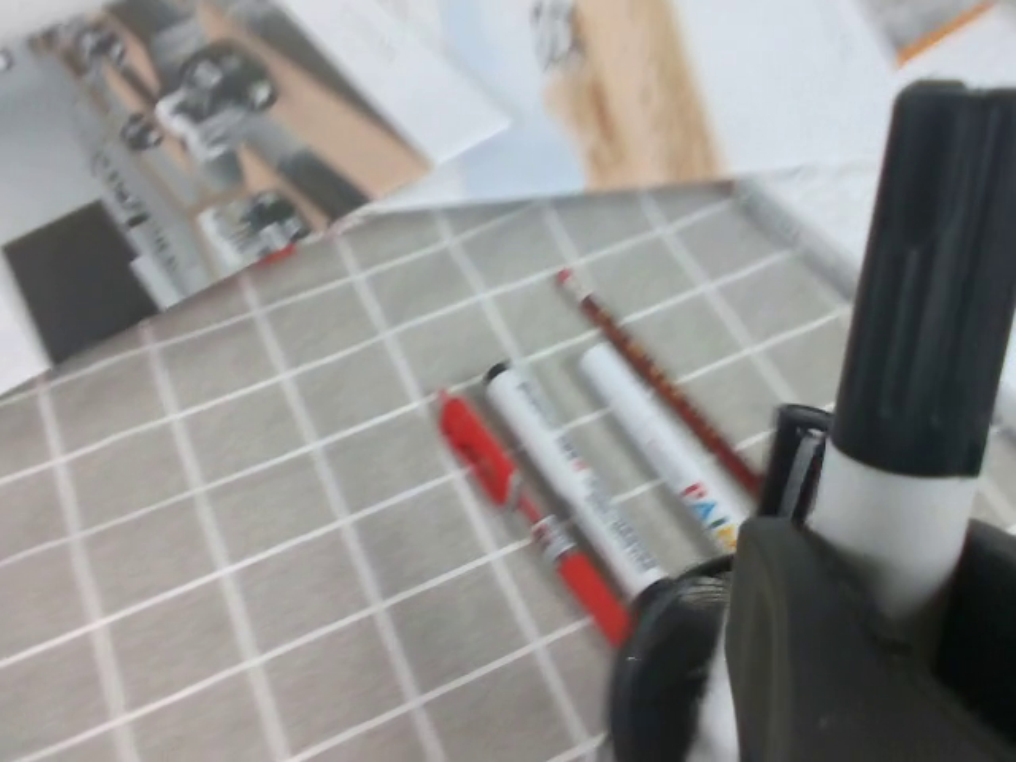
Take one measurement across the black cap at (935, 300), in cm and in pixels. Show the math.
Actual span ≈ 3.7 cm
Opposite edges: (903, 474), (975, 91)
Span in the image = √((975 - 903)² + (474 - 91)²) = 390 px
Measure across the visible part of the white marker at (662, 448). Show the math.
Actual span ≈ 1.6 cm
Opposite edges: (648, 460), (679, 435)
Span in the image = √((679 - 648)² + (460 - 435)²) = 40 px
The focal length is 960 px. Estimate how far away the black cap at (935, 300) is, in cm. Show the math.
Depth = focal length × actual span / span in the image = 960 × 3.7 / 390 = 9.1 cm
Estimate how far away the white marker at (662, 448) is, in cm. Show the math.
Depth = focal length × actual span / span in the image = 960 × 1.6 / 40 = 38.4 cm
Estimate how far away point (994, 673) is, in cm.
10.1
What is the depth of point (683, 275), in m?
0.453
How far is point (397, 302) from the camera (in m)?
0.447
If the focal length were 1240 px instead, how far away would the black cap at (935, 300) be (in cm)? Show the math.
Depth = focal length × actual span / span in the image = 1240 × 3.7 / 390 = 11.8 cm
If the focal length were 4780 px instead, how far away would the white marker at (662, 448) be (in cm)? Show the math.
Depth = focal length × actual span / span in the image = 4780 × 1.6 / 40 = 191.2 cm
